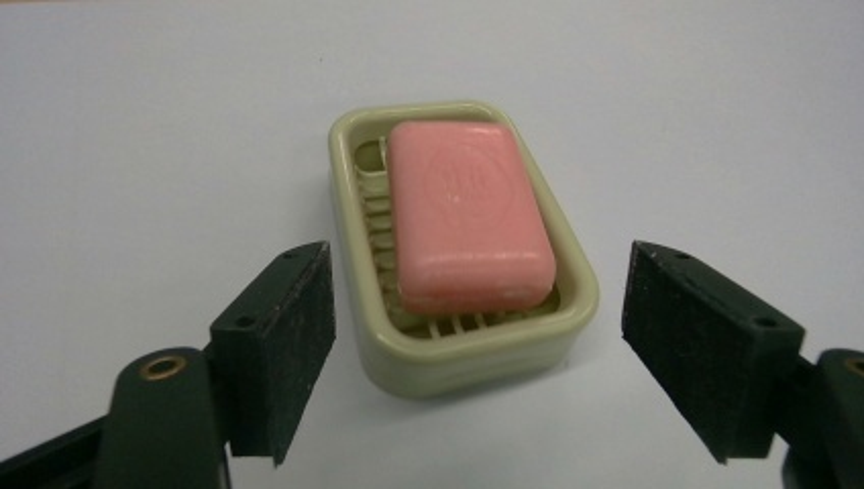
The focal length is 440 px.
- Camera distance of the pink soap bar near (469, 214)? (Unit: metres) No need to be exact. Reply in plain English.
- Measured from the camera, the pink soap bar near (469, 214) is 0.15 metres away.
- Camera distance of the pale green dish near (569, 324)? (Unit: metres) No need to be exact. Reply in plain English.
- Measured from the camera, the pale green dish near (569, 324) is 0.15 metres away.
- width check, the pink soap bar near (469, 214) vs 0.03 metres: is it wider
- yes
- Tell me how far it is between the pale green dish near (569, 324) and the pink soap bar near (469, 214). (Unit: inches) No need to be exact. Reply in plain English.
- The pink soap bar near (469, 214) lies at a distance from the pale green dish near (569, 324) of about 2 inches.
